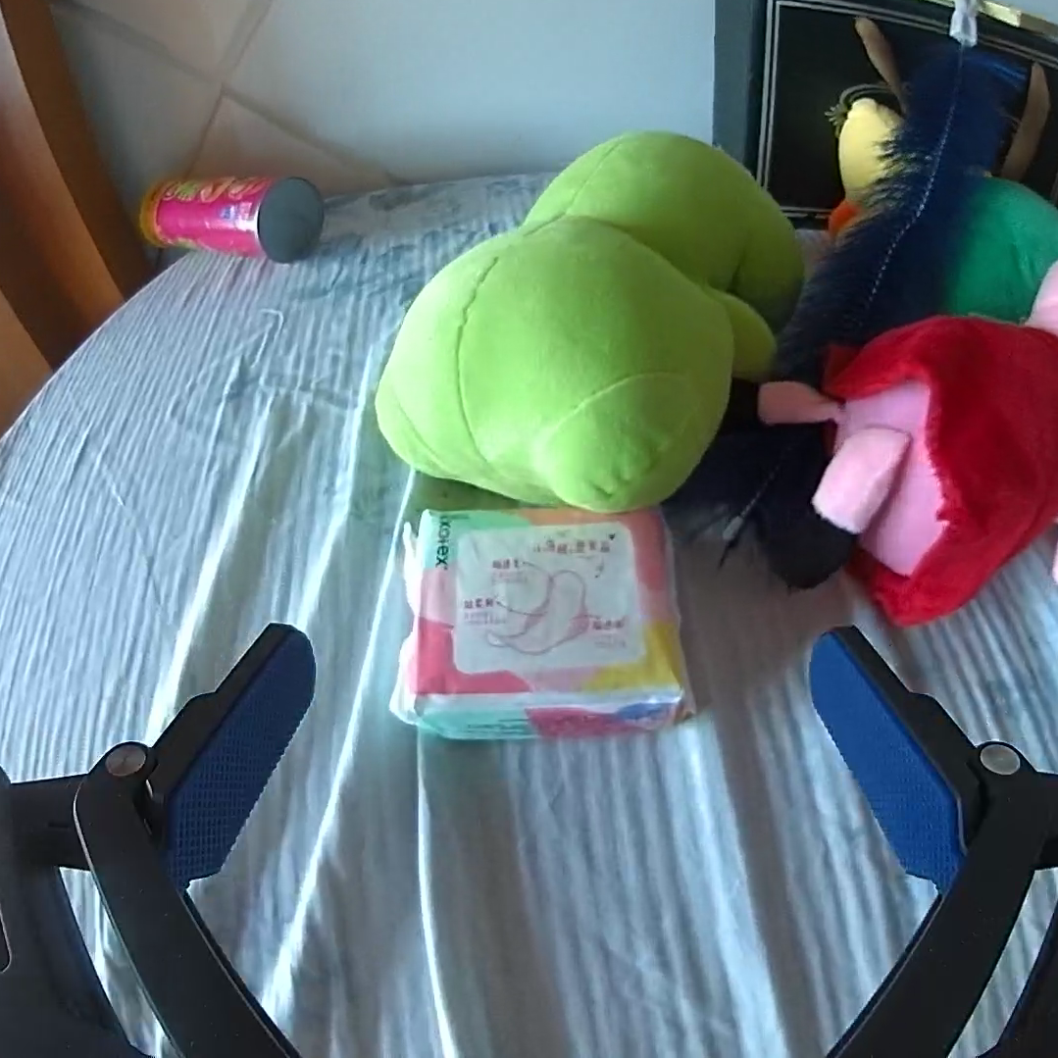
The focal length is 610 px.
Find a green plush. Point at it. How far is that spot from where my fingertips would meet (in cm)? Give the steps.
Where the fingertips would meet: pixel (564, 611), depth ≈ 13.1 cm
Green plush: pixel (567, 365), depth ≈ 17.6 cm
Ahead = object depth - fingertip depth = 17.6 - 13.1 = 4.5 cm
Right of the fingertips ≈ 0.1 cm
Down from the fingertips ≈ -6.1 cm
Distance = sqrt(ahead^2 + right^2 + down^2) = sqrt(4.5^2 + 0.1^2 + (-6.1)^2) = 7.6 cm
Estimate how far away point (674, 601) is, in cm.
18.1
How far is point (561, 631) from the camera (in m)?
0.171
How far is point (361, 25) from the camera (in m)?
0.382
